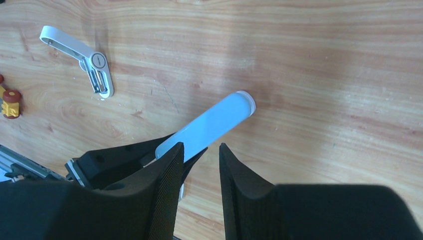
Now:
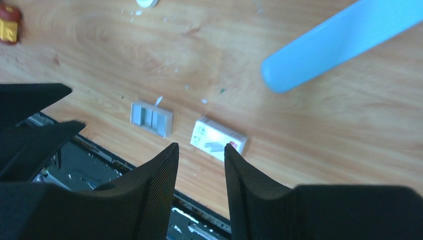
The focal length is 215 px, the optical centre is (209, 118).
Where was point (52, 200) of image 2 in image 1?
on the gripper
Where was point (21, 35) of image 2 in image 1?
[22, 109]
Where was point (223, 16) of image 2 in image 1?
[154, 105]
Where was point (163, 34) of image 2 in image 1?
[120, 114]
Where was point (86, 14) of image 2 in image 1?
[67, 98]
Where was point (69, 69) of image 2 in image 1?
[60, 134]
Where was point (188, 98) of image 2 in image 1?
hidden
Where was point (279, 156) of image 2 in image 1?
[205, 194]
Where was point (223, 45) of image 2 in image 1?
[157, 122]
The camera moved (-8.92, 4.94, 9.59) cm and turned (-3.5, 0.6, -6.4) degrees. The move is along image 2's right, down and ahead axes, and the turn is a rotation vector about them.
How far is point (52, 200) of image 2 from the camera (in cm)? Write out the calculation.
Same point in image 1: it moves with the camera, so can't triangulate
Depth ≈ 3.4 cm
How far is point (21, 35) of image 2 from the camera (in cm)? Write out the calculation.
Same point in image 1: (22, 109)
Lens distortion: small
With the camera's turn undone = (22, 109) rotated by (3.5, -0.6, 6.4) degrees = (20, 74)
Shift in y = 74 - 35 = 39 px
Pixels from centre = 74 - 118 = -44 px
Depth = (focal length × move down - pixels from centre × move ahead) / shift = (215 × 4.94 - (-44) × 9.59) / 39 = (1062.1 - (-421.96)) / 39 = 1484.06 / 39 = 38.1 cm
